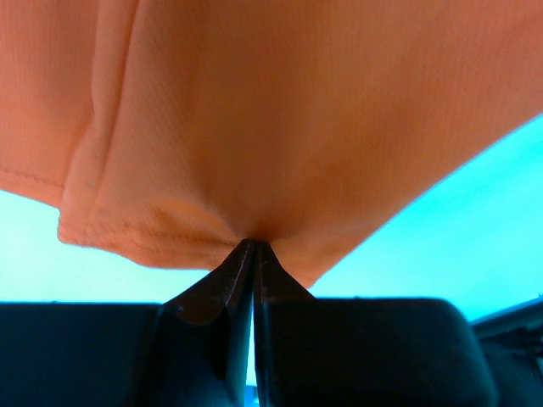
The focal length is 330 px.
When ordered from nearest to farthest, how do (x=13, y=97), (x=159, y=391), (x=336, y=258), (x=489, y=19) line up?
1. (x=159, y=391)
2. (x=489, y=19)
3. (x=13, y=97)
4. (x=336, y=258)

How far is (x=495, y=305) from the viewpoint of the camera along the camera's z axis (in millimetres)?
218

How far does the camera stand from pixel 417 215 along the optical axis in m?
0.14

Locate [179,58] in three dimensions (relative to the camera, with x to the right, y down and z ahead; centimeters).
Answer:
(-2.6, -4.0, 9.2)

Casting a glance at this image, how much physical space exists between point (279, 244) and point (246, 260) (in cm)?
2.6

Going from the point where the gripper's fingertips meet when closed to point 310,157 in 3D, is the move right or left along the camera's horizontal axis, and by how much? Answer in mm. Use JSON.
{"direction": "right", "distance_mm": 19}

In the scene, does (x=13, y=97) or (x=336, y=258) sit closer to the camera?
(x=13, y=97)

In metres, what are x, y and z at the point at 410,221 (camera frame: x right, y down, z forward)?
(0.060, 0.009, 0.144)

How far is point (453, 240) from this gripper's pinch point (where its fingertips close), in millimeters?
91

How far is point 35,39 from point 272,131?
0.07m

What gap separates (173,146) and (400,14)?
0.08m

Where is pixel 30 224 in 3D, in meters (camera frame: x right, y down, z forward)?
(-0.111, 0.011, 0.148)

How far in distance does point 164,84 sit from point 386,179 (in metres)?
0.08

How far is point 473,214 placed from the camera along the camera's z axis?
139 millimetres

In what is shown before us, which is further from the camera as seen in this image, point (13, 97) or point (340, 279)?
point (340, 279)

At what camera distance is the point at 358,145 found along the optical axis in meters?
0.11

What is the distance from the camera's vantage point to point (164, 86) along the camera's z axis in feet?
0.32

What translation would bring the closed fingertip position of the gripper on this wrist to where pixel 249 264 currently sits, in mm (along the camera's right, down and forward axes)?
(-2, 4, -36)

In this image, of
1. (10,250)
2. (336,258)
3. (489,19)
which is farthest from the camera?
(10,250)

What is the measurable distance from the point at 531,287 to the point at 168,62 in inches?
8.95

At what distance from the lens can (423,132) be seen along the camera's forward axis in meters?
0.10

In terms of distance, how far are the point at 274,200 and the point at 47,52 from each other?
8.5 cm

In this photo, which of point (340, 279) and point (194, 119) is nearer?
point (194, 119)

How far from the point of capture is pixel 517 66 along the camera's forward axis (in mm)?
88

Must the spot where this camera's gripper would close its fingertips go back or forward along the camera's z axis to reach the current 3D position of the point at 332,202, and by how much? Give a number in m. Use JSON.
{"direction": "back", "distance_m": 0.026}

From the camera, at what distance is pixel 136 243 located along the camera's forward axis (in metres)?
0.14

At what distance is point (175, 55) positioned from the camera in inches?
3.58
